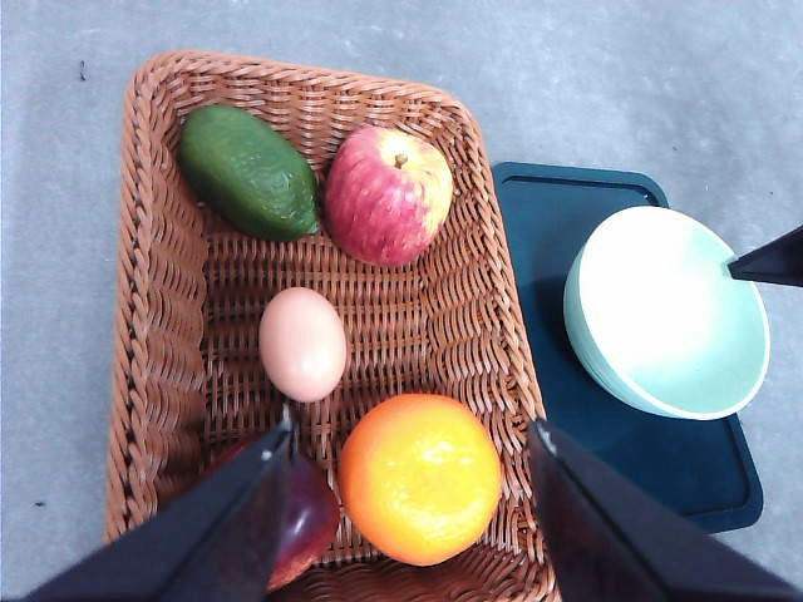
where is the red apple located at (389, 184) relative to the camera? answer as x, y, z in inches, using x right, y up, z backward. Answer: (-0.6, 2.3, -11.5)
Using a camera-centered coordinate system with x right, y up, z backward, where is the egg, in inches? Answer: (-2.2, -0.7, -11.0)
